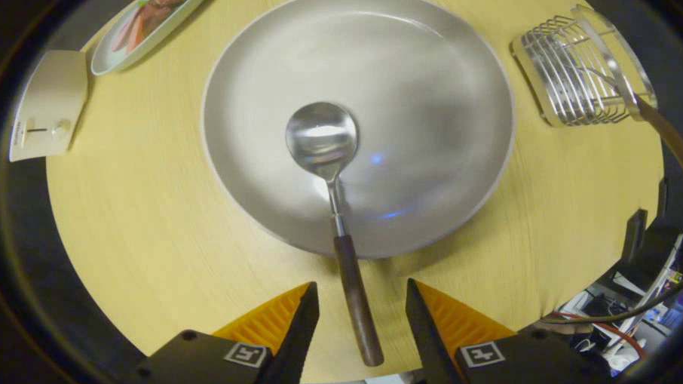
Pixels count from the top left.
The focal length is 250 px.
The depth at the spoon at x=335, y=201 is 14.6 cm.
In camera coordinates, the spot at x=382, y=50 has a depth of 14.5 cm.
The grey plate at x=440, y=66 sits 14.3 cm from the camera.
The spot at x=537, y=198 appears at a camera distance of 16.1 cm.
